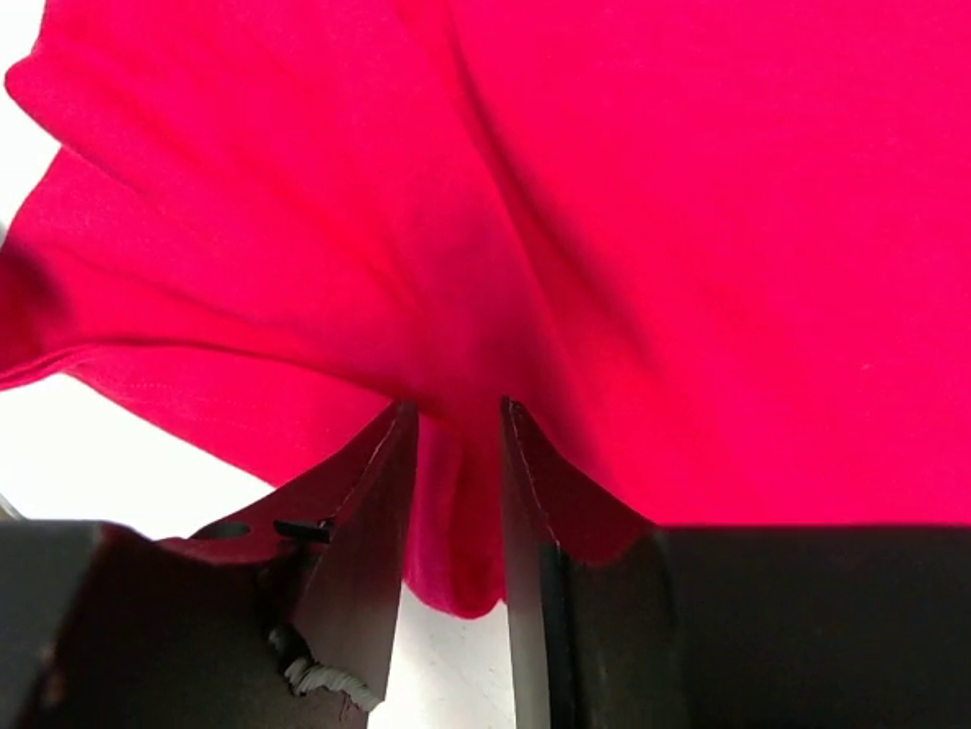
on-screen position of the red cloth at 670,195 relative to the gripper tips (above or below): Above.
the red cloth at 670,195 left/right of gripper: Right.
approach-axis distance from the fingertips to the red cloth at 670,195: 4 cm.
